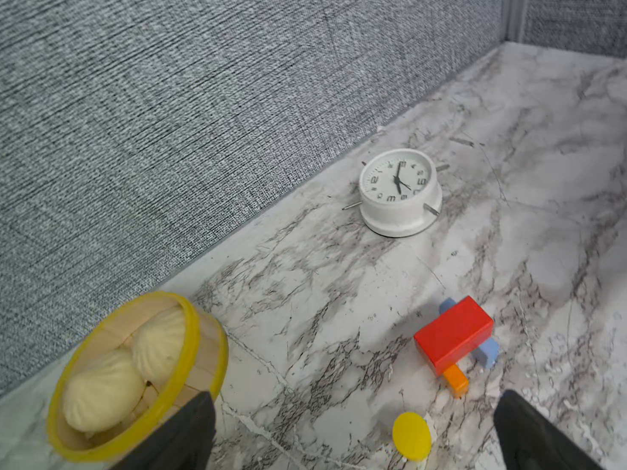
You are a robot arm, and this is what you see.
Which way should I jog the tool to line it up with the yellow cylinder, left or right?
right
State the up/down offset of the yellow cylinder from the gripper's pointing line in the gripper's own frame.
5.5 inches down
